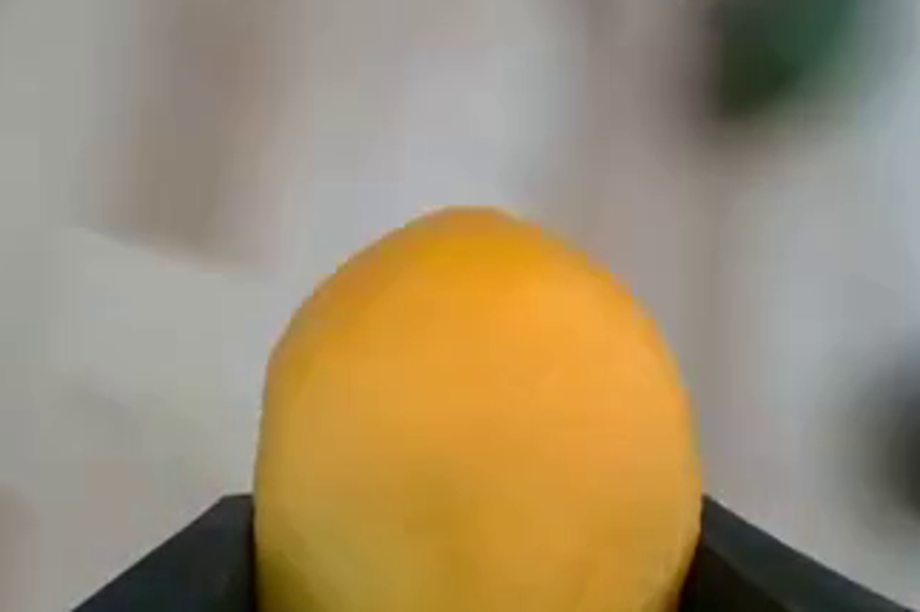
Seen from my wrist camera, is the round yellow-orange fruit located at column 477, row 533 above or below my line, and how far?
1.2 centimeters up
